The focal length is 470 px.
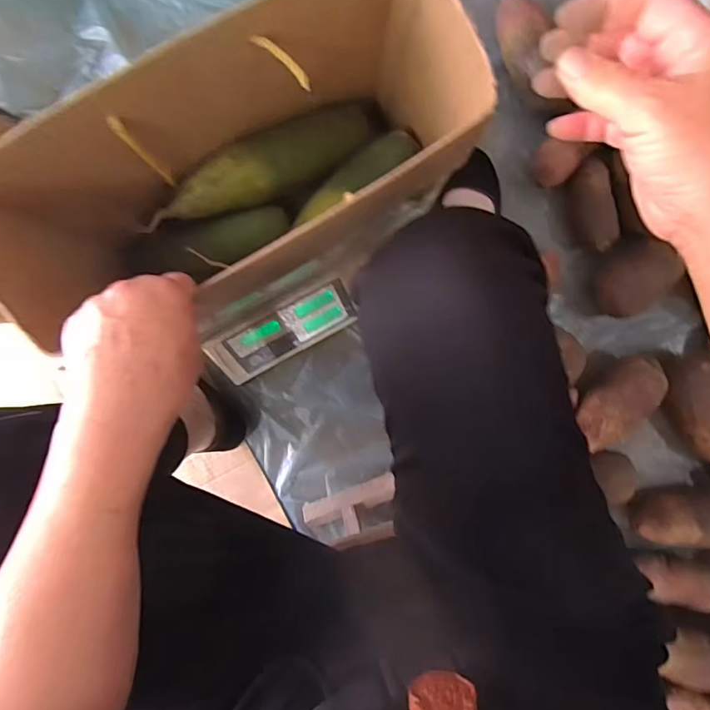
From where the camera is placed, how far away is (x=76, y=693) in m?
0.24

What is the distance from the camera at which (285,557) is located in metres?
0.52

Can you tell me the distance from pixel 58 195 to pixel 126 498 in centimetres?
27.2

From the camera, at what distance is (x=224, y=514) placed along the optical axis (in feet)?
1.59

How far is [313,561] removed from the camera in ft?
1.74

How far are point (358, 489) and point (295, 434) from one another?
12.3 centimetres

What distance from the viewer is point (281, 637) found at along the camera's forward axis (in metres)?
0.49

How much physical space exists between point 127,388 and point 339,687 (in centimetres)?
23.0

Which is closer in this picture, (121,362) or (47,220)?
(121,362)

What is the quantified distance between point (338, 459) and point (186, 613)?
0.31 meters

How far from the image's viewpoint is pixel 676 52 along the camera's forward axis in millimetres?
217

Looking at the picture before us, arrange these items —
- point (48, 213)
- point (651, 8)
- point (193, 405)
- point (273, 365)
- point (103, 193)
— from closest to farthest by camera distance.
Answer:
point (651, 8) → point (48, 213) → point (103, 193) → point (193, 405) → point (273, 365)

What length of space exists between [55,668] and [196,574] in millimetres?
231

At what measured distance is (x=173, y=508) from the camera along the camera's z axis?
44.5 centimetres

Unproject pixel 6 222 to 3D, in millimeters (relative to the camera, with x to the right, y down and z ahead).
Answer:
(-260, -99, 344)

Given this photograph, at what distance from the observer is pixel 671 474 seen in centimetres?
69.5

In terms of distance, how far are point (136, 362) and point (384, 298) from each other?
0.480 ft

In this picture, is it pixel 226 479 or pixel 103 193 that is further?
pixel 226 479

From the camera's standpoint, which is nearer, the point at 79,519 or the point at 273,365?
the point at 79,519

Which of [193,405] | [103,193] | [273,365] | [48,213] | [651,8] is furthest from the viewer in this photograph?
[273,365]

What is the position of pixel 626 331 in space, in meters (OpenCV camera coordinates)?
(0.406, -0.036, 0.699)

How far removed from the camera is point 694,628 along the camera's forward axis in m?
0.67

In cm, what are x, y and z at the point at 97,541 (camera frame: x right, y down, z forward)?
(-13.3, 9.6, 24.1)
